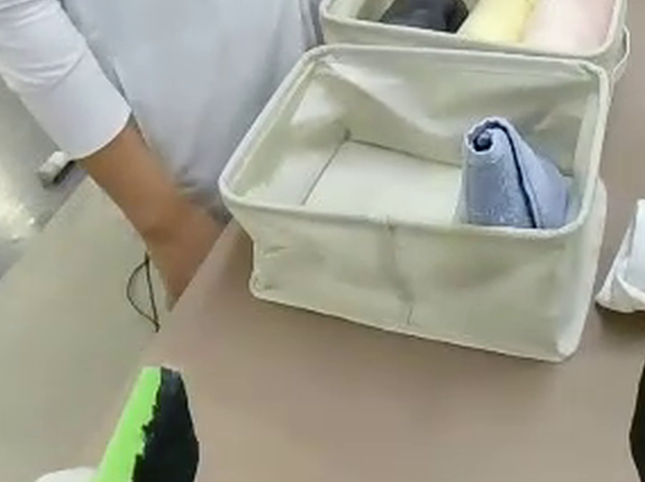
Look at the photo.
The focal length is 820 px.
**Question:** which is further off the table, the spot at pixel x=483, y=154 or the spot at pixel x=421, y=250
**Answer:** It's the spot at pixel x=483, y=154.

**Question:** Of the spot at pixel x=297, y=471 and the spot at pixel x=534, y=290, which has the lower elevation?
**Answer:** The spot at pixel x=297, y=471 is lower.

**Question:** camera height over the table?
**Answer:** The camera is at 0.533 m.

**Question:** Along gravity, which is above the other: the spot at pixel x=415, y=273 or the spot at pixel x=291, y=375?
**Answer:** It's the spot at pixel x=415, y=273.

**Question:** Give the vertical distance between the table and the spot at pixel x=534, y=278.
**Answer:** It's 0.091 m up.

